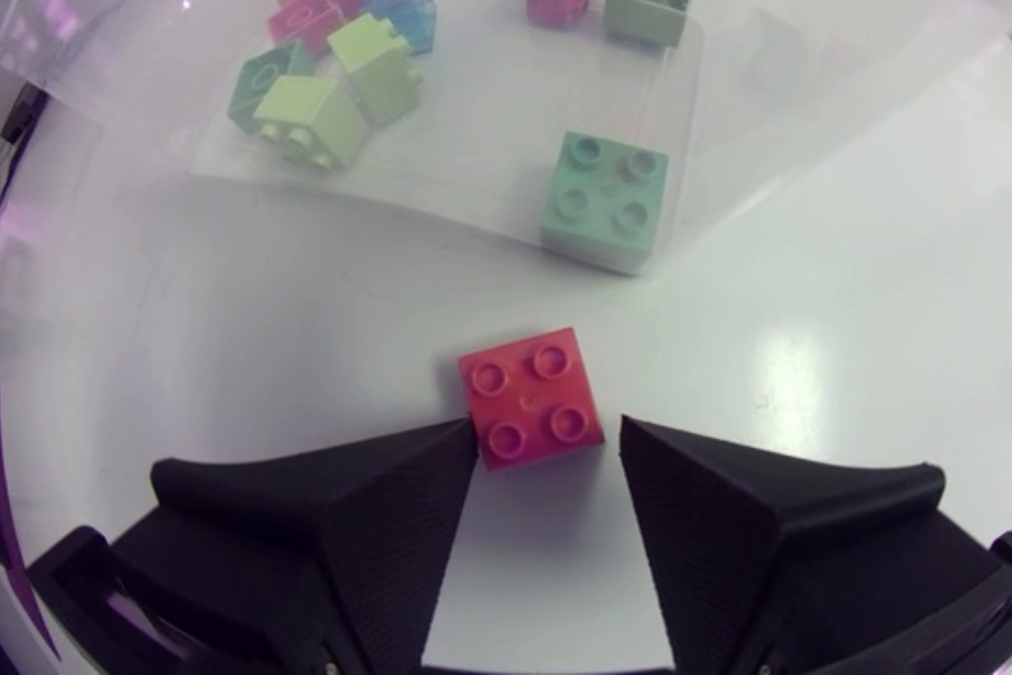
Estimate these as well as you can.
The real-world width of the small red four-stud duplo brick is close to 33 millimeters.
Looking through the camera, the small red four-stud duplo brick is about 118 millimeters away.
